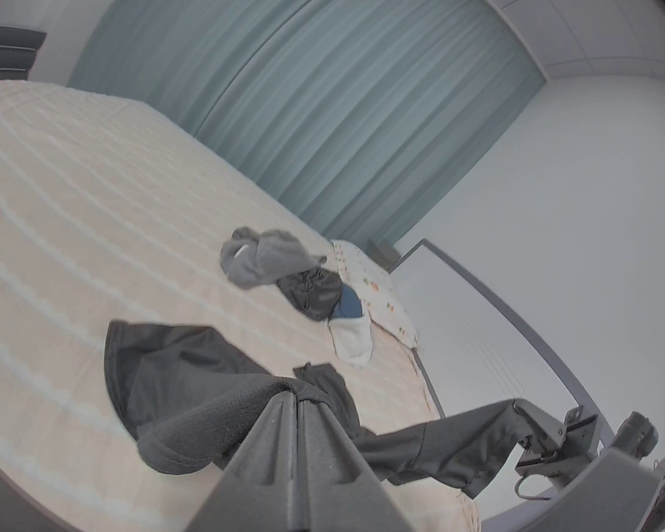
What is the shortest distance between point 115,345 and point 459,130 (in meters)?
2.10

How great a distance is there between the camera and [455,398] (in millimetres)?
695

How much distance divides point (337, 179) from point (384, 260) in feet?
2.15

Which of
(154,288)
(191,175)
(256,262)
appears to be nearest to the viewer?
(154,288)

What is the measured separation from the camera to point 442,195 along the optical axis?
5.584ft

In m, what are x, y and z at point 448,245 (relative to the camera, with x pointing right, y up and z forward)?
(0.701, 0.129, 1.320)

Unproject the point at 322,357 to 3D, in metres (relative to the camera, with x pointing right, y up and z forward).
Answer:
(-0.019, -0.206, 0.486)

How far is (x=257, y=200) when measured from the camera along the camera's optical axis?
99.3 cm

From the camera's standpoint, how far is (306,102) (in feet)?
4.32

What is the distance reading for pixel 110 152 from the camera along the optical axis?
38.9 cm

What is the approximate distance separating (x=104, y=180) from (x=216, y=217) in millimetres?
309

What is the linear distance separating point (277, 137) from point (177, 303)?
143.6 centimetres

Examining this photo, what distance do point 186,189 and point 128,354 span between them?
54.6cm

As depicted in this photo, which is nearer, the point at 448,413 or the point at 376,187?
the point at 448,413

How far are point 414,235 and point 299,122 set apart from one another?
113.8cm

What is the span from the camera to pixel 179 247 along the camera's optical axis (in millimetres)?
381

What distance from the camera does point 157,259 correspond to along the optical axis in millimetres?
319

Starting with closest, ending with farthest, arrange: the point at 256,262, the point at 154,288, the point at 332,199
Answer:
the point at 154,288
the point at 256,262
the point at 332,199

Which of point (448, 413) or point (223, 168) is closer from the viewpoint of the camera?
point (448, 413)

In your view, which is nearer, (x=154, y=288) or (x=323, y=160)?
(x=154, y=288)

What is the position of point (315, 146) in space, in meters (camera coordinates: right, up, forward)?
(-0.099, 0.812, 1.443)

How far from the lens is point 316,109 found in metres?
1.34

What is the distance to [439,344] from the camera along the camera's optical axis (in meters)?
0.91
